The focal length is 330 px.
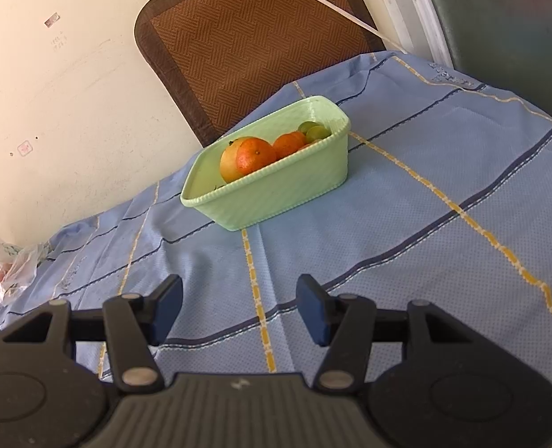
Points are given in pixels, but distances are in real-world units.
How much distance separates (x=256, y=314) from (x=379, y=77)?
390 mm

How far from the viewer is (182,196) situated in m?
0.306

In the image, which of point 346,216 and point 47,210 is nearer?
point 346,216

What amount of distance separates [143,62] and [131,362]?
1.842 feet

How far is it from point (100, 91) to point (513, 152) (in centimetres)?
60.5

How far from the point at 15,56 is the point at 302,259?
0.626 m

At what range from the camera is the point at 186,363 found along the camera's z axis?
0.210 metres

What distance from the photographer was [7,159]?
51.0cm

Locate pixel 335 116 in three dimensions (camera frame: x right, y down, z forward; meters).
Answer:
(0.064, -0.112, 0.333)

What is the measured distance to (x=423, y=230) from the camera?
0.699 feet

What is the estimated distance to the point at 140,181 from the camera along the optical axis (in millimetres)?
598

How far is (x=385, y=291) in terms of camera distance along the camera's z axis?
0.628ft

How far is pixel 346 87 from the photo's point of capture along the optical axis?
49.6 centimetres

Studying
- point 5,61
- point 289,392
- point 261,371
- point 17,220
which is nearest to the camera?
point 289,392

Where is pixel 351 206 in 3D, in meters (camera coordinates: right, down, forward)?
(0.063, -0.014, 0.271)

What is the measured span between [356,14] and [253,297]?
0.525 metres

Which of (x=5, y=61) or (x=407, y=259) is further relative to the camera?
(x=5, y=61)

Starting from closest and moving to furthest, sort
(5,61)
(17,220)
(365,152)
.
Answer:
(365,152) < (5,61) < (17,220)

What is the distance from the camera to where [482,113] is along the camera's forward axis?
27.9 cm

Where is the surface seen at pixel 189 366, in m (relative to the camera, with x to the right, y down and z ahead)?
(-0.056, 0.098, 0.207)

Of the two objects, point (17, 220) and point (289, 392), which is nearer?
point (289, 392)

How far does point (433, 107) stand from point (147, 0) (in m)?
0.473

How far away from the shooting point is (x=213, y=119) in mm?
547
